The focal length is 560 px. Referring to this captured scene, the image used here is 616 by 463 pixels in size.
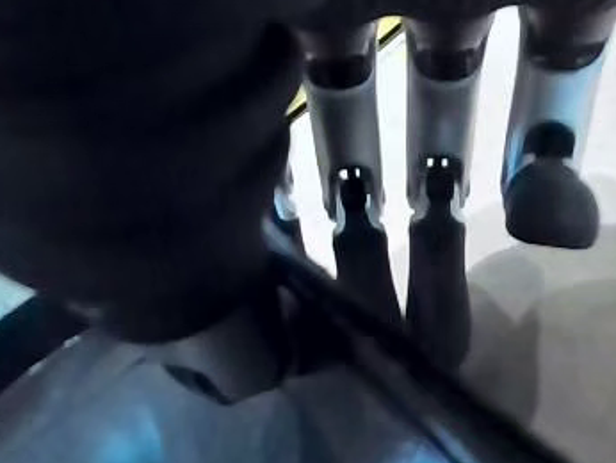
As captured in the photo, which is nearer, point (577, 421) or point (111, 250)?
point (111, 250)

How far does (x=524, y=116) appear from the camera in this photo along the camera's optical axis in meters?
0.120

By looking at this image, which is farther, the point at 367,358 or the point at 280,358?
the point at 367,358

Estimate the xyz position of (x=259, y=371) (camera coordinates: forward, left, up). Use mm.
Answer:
(93, 8, -24)

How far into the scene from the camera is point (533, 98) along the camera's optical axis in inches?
4.61

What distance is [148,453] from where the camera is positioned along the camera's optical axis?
18.4cm

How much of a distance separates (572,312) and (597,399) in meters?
0.028

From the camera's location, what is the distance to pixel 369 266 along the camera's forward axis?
0.494ft

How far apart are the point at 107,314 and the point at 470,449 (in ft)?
0.242

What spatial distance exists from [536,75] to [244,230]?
0.078 meters

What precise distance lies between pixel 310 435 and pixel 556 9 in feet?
0.353

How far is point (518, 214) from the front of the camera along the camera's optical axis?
4.94 inches

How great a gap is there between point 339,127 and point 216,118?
95 mm

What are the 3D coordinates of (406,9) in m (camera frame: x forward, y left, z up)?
(0.081, -0.014, 0.031)

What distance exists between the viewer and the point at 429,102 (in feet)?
0.443

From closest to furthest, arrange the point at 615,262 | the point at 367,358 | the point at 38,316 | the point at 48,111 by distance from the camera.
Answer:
1. the point at 48,111
2. the point at 367,358
3. the point at 615,262
4. the point at 38,316

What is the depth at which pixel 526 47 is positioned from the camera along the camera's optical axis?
112 mm

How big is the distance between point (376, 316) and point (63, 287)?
79mm

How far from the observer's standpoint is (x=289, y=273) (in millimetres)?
125

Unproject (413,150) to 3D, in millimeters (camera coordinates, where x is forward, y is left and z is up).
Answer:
(155, -29, 22)

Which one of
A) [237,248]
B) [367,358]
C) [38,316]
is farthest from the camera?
[38,316]

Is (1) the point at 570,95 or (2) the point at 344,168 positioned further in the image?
(2) the point at 344,168

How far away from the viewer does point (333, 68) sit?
12.6 centimetres
